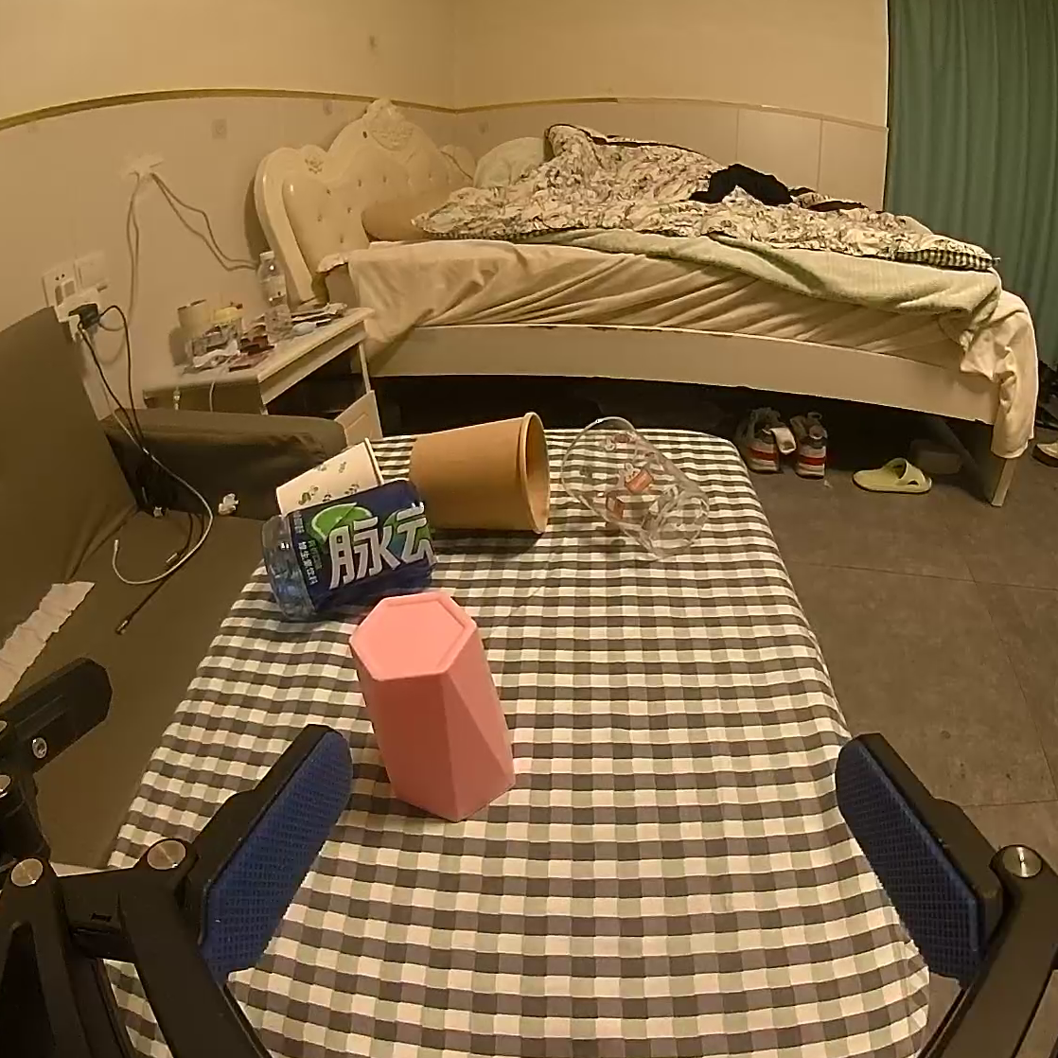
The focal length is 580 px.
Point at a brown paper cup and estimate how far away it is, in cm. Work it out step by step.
Pixel: (483, 478)
Edge pixels: (479, 425), (479, 529)
Apparent size = 529 - 425 = 104 px
True size: about 7.4 cm
Depth = focal length * true size / apparent size = 580 * 7.4 / 104 = 41.3 cm
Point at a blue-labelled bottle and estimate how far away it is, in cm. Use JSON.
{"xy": [351, 550], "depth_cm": 34.3}
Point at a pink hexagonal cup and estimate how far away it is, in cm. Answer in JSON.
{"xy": [419, 657], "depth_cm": 21.5}
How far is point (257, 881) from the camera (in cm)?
6.6
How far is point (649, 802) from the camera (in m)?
0.264
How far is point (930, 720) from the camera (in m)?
0.883
